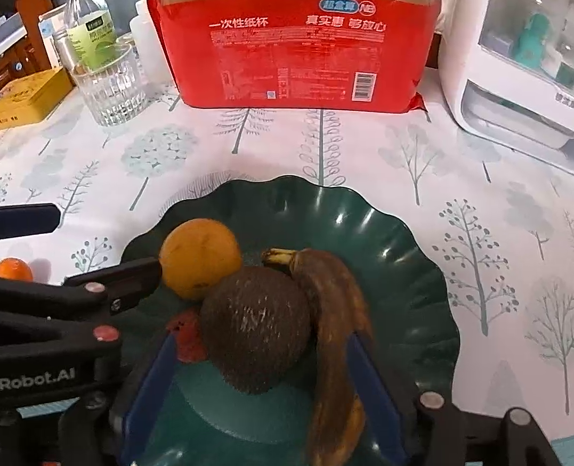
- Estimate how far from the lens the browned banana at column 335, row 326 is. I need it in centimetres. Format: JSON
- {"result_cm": 17.7}
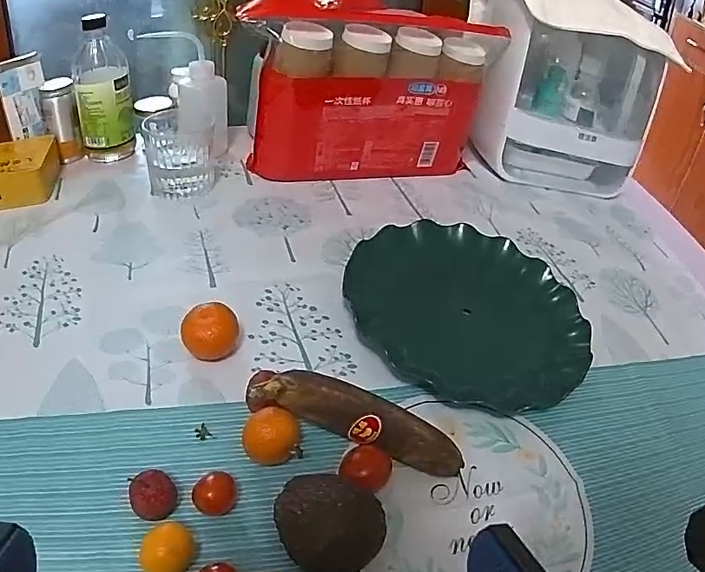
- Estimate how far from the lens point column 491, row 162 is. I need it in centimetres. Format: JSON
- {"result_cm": 73.5}
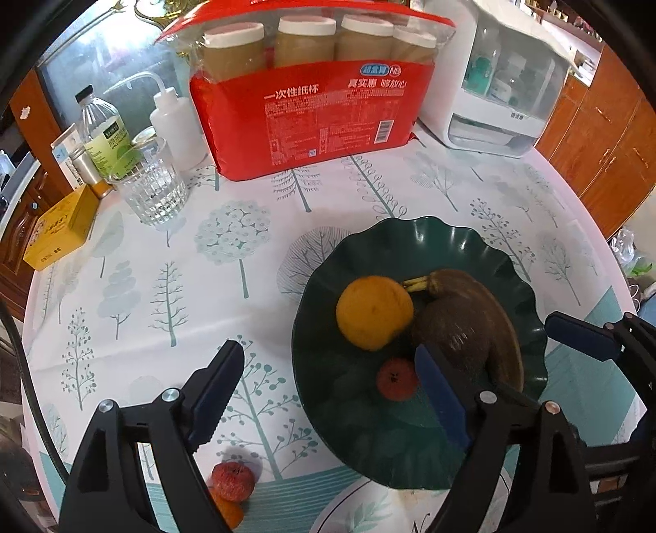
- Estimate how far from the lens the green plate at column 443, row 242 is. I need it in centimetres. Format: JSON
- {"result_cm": 22.9}
